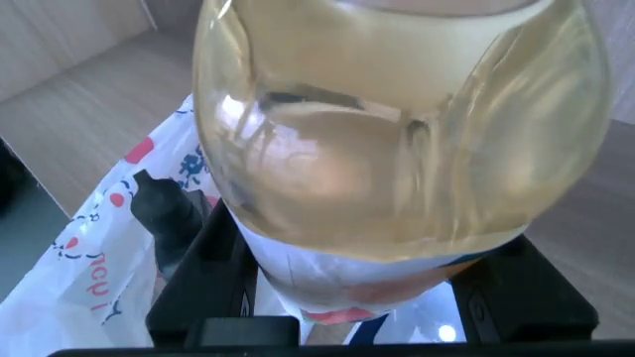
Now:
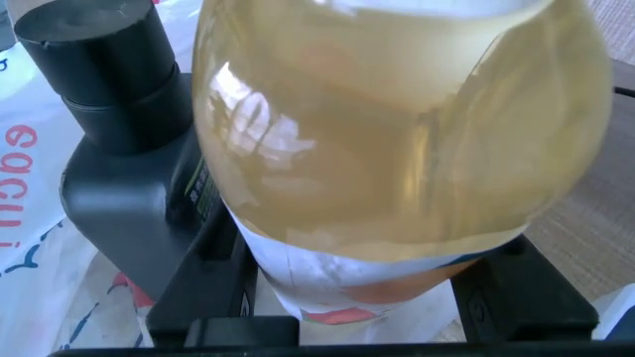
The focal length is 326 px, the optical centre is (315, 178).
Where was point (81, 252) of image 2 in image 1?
[143, 298]
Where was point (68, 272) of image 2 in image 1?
[140, 311]
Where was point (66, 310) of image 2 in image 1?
[147, 332]
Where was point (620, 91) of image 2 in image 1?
hidden
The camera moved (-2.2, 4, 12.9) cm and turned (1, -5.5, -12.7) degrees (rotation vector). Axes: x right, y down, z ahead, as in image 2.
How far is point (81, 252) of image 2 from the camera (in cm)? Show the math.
Same point in image 1: (143, 298)
Lens distortion: small
Without the rotation = (143, 298) rotated by (-1, 5.5, 12.7) degrees = (159, 263)
Parallax in x = 159 − 81 = 78 px
Pixels from centre = 159 − 315 = -156 px
Depth = (focal length × move right − pixels from centre × move ahead) / parallax = (326 × (-2.2) − (-156) × 12.9) / 78 = (-717.2 − (-2012.4)) / 78 = 1295.2 / 78 = 16.6 cm
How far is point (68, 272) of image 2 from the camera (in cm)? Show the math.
Same point in image 1: (140, 311)
Lens distortion: small
Without the rotation = (140, 311) rotated by (-1, 5.5, 12.7) degrees = (153, 274)
Parallax in x = 153 − 68 = 85 px
Pixels from centre = 153 − 315 = -162 px
Depth = (focal length × move right − pixels from centre × move ahead) / parallax = (326 × (-2.2) − (-162) × 12.9) / 85 = (-717.2 − (-2089.8)) / 85 = 1372.6 / 85 = 16.1 cm
